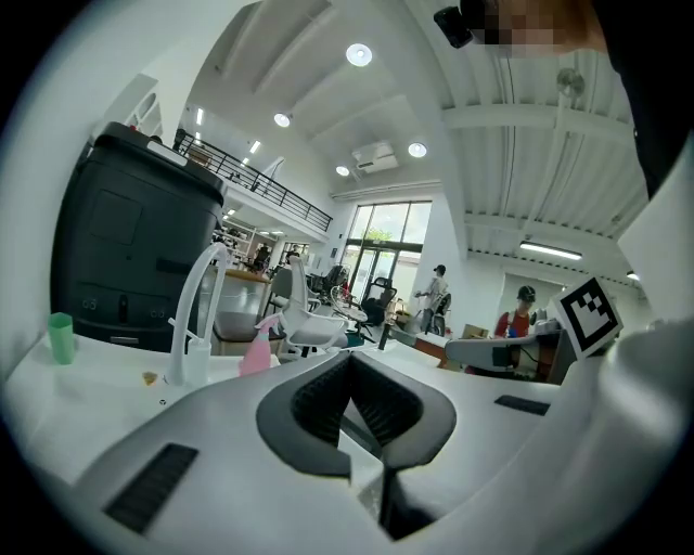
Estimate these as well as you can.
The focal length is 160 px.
Camera-to-spot at pixel column 360, row 224 range?
Approx. 21.6ft
How far away does the spot at pixel column 482, row 300 sit from the point where this was shot?
Approx. 11.7ft
The spot at pixel column 461, row 318 and the spot at pixel column 336, row 219: which is further from the camera?
The spot at pixel column 336, row 219
Does the spot at pixel column 315, row 222 fall at a range of less than 50ft from the camera? Answer yes or no.
Yes
Tell me the distance from the viewpoint to the spot at pixel column 309, row 196.
Approx. 20.4ft
Find the depth of the spot at pixel column 446, row 265.
Approx. 14.0ft
